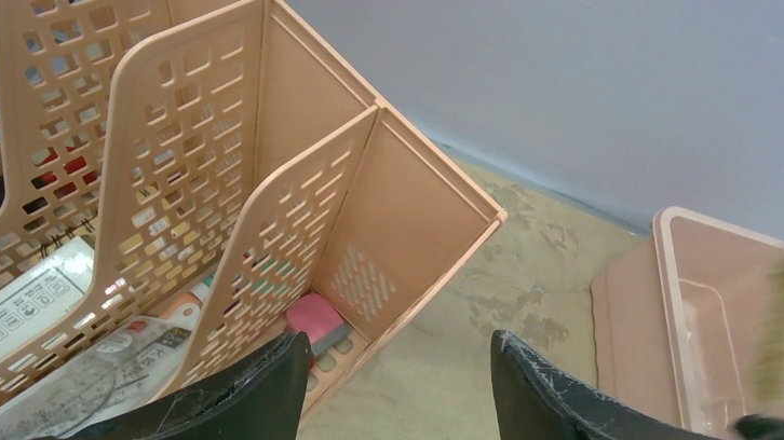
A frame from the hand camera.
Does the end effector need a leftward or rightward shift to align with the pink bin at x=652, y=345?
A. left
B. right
B
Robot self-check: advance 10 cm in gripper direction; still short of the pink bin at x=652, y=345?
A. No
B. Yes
B
